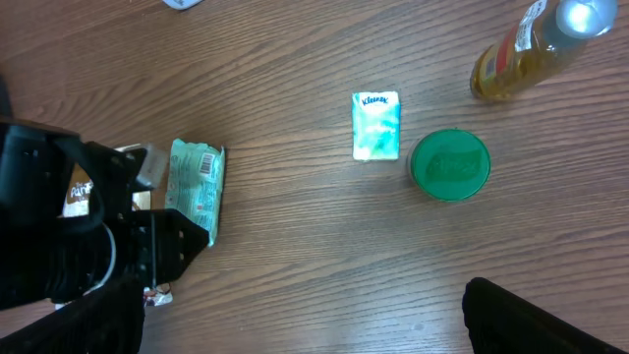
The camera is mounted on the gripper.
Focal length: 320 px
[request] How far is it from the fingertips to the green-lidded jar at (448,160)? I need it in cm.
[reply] Around 23.0 cm
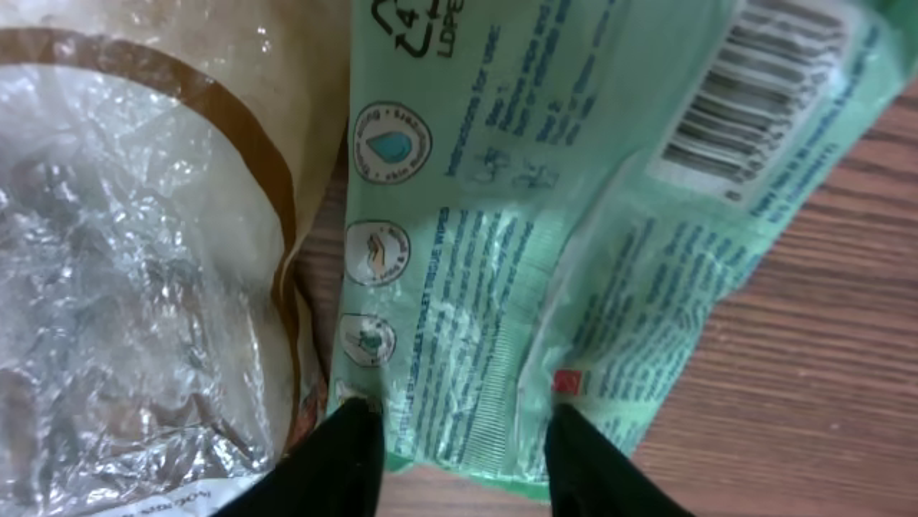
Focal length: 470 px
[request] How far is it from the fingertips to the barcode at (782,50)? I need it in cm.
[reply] Around 8.2 cm
